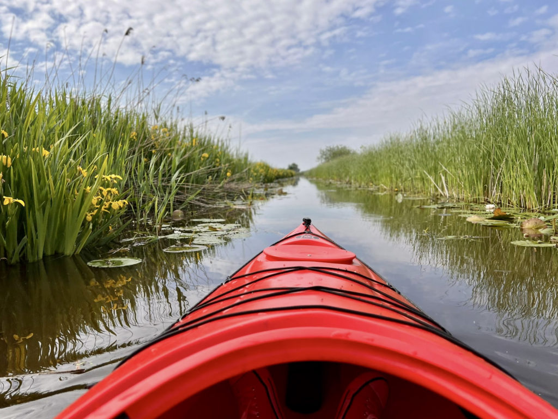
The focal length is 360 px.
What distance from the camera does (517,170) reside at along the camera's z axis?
187 inches

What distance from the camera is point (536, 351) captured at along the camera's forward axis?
4.91 ft

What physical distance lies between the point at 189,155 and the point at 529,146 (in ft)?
15.8

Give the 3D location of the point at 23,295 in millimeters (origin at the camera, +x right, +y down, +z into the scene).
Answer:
(-1451, 488, 2074)

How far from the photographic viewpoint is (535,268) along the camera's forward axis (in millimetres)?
2623

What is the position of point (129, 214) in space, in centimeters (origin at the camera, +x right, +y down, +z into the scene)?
(-183, 6, 447)

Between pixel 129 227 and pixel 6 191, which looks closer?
pixel 6 191

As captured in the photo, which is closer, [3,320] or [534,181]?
[3,320]

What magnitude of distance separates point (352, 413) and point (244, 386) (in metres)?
0.33

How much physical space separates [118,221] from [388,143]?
10444mm

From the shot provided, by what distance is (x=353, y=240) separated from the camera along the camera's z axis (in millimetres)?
3877

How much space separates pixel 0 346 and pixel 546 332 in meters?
2.38

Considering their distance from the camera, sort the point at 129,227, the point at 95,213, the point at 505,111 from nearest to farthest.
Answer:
the point at 95,213 → the point at 129,227 → the point at 505,111

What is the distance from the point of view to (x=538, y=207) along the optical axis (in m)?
4.52

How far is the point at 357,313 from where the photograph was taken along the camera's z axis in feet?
2.60

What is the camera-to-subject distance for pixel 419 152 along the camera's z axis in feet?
29.3

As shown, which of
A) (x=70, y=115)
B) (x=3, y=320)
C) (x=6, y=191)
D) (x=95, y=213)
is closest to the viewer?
(x=3, y=320)

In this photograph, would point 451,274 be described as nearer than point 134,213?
Yes

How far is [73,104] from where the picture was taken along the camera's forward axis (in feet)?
12.5

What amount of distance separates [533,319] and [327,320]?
159cm

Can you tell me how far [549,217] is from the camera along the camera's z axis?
3.75m

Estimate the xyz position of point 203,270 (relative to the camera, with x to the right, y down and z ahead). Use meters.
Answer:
(-0.56, 0.45, 2.70)

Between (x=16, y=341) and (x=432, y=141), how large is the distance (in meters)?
8.69
